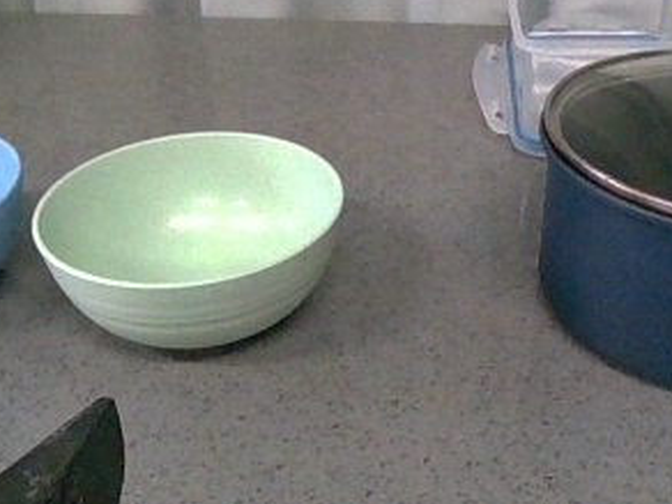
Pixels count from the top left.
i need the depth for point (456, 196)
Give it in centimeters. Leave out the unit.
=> 51.6
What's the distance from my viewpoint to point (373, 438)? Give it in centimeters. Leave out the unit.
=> 36.1
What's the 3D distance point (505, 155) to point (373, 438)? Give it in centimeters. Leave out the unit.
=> 25.4
